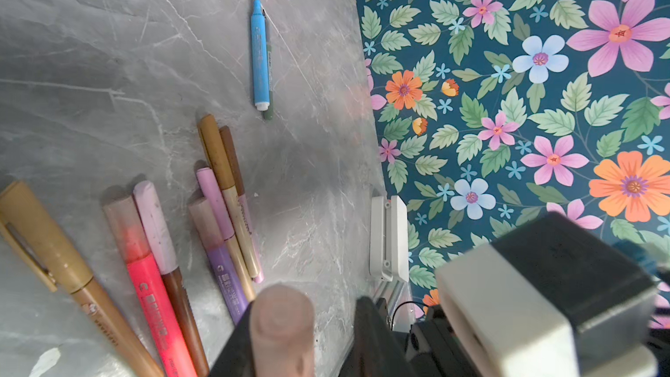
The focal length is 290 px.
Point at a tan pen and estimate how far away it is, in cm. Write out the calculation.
Location: (208, 129)
Opposite edges: (204, 116), (257, 276)
Apparent size = √((257 − 204)² + (276 − 116)²) = 169 px
True size ≈ 13.7 cm
Distance from the camera = focal length × true size ÷ apparent size = 290 × 13.7 ÷ 169 = 23.5 cm
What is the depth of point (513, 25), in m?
0.606
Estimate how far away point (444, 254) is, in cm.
70.9
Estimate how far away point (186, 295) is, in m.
0.205
